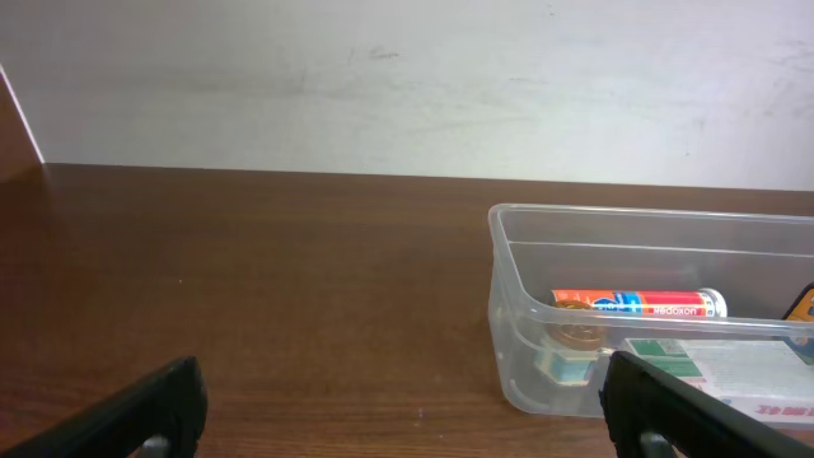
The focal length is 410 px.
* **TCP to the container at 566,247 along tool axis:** 237 millimeters
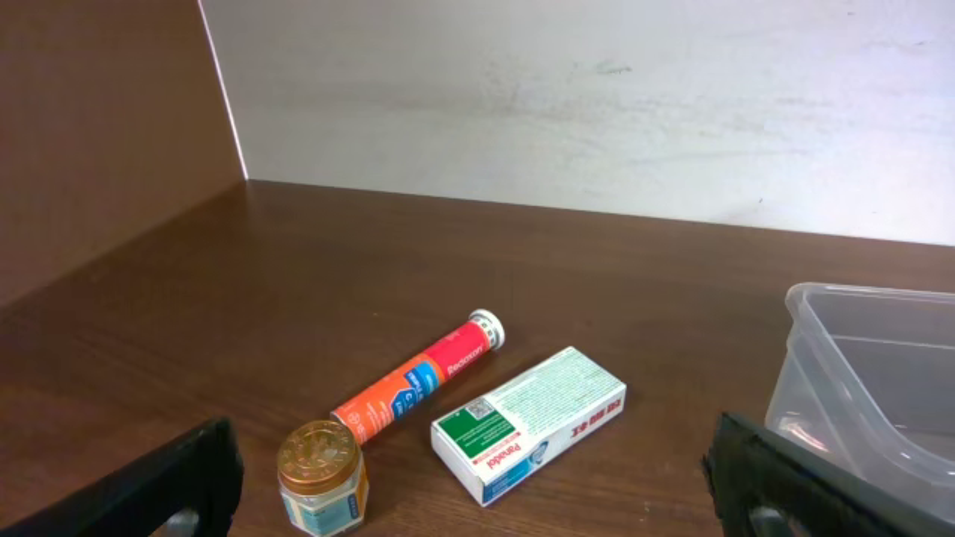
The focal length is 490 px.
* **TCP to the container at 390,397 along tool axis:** 170 millimeters
